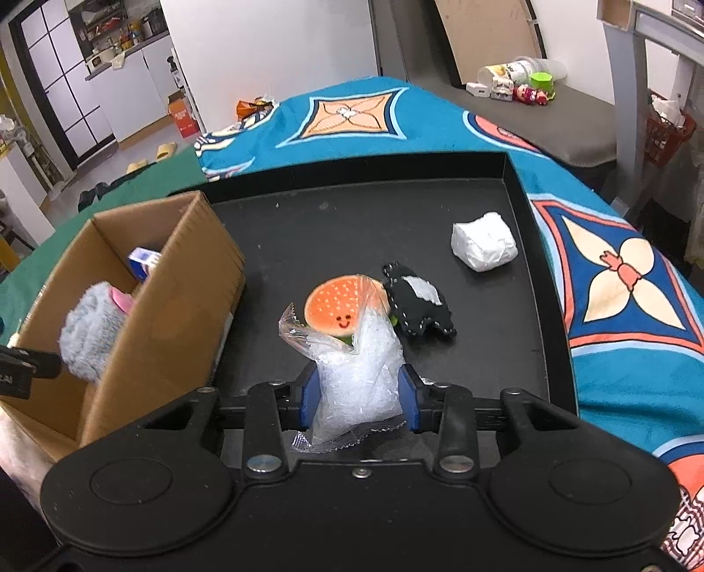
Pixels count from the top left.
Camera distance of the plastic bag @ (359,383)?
The plastic bag @ (359,383) sits about 0.128 meters away.

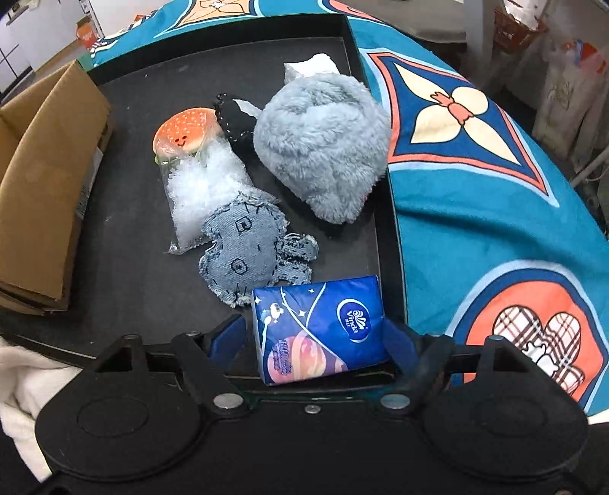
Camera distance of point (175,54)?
Point (175,54) sits about 0.260 meters away.

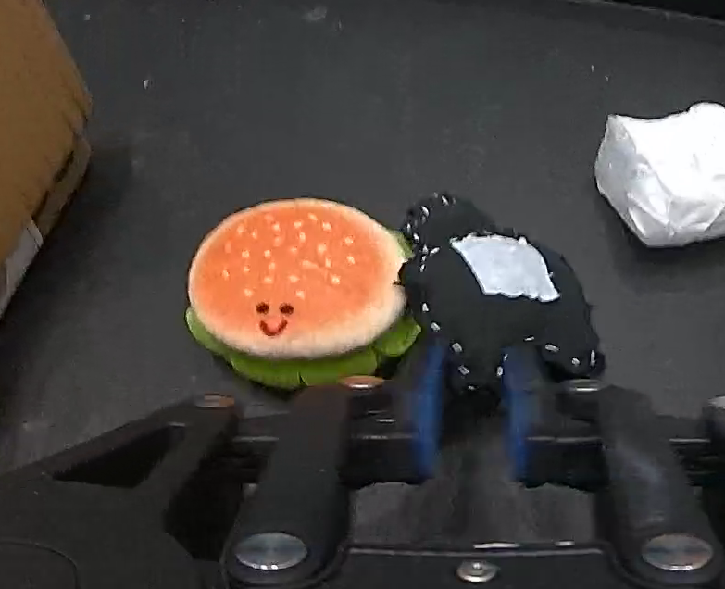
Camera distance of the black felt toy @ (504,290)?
The black felt toy @ (504,290) sits about 0.137 meters away.

